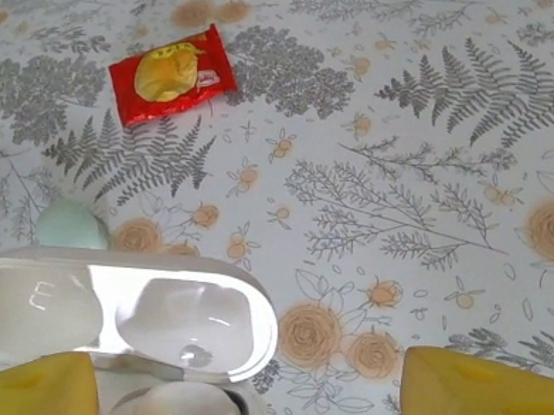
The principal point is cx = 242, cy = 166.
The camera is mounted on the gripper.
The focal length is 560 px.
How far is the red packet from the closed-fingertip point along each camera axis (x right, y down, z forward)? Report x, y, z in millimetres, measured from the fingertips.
-61, -115, 383
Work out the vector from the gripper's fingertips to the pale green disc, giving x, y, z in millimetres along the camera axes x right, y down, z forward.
-124, 7, 310
